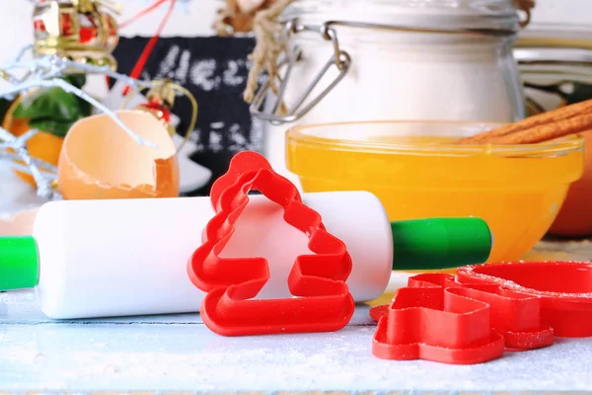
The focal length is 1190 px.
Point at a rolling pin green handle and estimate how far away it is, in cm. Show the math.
Pixel: (440, 243)
Endpoints: (393, 247), (492, 239)
Span in the image = √((492 - 393)² + (247 - 239)²) = 99 px
True span ≈ 3.1 cm
Distance from the camera = focal length · true span / span in the image = 1190 · 3.1 / 99 = 37.3 cm
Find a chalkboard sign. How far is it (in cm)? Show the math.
Pixel: (208, 88)
Endpoints: (167, 39), (244, 149)
Span in the image = √((244 - 167)² + (149 - 39)²) = 134 px
True span ≈ 6.4 cm
Distance from the camera = focal length · true span / span in the image = 1190 · 6.4 / 134 = 56.8 cm
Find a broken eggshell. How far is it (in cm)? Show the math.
Pixel: (117, 159)
Endpoints: (59, 160), (176, 158)
Span in the image = √((176 - 59)² + (160 - 158)²) = 117 px
True span ≈ 4.4 cm
Distance from the camera = focal length · true span / span in the image = 1190 · 4.4 / 117 = 44.8 cm
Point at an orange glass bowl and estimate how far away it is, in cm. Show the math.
Pixel: (443, 175)
Endpoints: (286, 148), (564, 196)
Span in the image = √((564 - 286)² + (196 - 148)²) = 282 px
True span ≈ 9.6 cm
Distance from the camera = focal length · true span / span in the image = 1190 · 9.6 / 282 = 40.5 cm
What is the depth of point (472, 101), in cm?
46.1
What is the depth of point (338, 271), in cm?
34.9
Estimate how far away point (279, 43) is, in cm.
49.4
